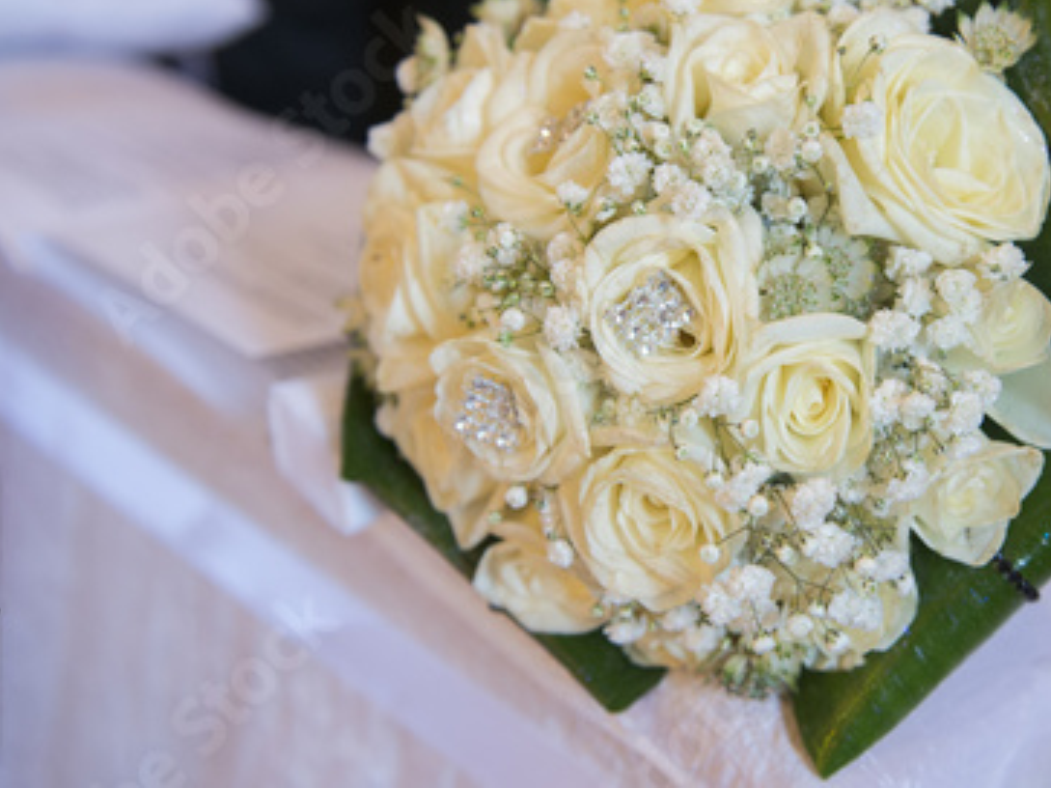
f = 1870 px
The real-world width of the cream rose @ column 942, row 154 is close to 58 mm.
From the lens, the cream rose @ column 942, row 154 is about 511 mm away.
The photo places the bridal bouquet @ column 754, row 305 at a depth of 493 mm.
